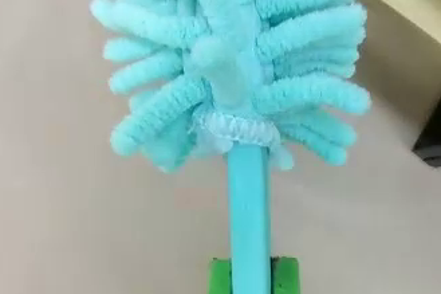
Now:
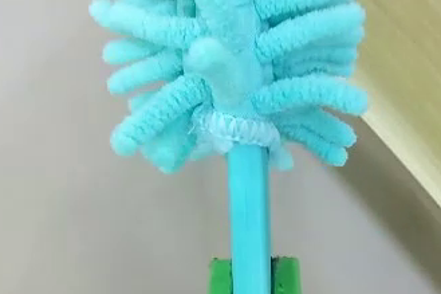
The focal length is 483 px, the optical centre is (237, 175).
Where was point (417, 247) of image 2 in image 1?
hidden
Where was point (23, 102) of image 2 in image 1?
out of view
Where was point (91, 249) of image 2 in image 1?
out of view
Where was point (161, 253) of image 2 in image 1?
[39, 102]
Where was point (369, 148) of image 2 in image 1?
out of view
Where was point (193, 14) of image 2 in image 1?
moved
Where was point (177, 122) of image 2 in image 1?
moved
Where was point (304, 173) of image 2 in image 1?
out of view
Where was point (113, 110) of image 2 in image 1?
out of view
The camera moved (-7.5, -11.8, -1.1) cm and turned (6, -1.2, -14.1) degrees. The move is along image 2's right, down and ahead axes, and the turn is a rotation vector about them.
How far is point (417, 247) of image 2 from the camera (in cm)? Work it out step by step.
Same point in image 1: hidden, so can't triangulate
Depth ≈ 38.8 cm
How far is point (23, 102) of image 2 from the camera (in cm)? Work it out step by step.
Same point in image 1: out of view, so can't triangulate
Depth ≈ 39.2 cm
